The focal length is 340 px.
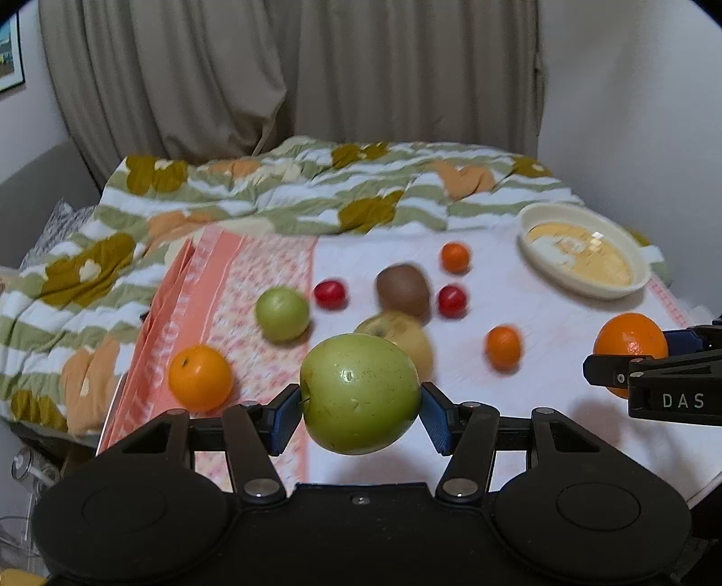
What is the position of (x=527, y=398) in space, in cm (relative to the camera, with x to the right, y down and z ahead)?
(14.2, 7.2, 25.6)

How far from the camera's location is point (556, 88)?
38.20 inches

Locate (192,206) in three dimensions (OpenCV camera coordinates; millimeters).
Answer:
(-505, -324, 880)

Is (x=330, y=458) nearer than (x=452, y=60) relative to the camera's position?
Yes

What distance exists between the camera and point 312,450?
240 millimetres

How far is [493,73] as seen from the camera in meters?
1.133

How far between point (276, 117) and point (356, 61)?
418 mm

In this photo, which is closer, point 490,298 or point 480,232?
point 490,298

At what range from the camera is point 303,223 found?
2.635 ft

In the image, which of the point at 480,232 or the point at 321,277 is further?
the point at 480,232

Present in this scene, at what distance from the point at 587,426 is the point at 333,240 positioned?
1.260ft

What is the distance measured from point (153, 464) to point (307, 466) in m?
0.187

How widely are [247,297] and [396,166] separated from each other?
2.879 feet

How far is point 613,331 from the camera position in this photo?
0.167 metres

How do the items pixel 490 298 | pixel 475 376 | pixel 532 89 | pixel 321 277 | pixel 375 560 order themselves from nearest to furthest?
pixel 375 560 < pixel 475 376 < pixel 490 298 < pixel 321 277 < pixel 532 89

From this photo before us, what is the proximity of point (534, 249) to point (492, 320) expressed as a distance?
110mm

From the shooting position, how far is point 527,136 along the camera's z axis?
124.9 cm

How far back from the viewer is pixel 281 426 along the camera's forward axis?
110 millimetres

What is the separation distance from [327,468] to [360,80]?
1.454 m

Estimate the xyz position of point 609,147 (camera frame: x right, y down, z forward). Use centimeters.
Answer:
(84.8, -57.1, 80.4)

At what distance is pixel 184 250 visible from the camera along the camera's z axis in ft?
1.330

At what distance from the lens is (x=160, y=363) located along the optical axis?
11.88 inches

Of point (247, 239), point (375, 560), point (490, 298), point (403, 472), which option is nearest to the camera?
point (375, 560)
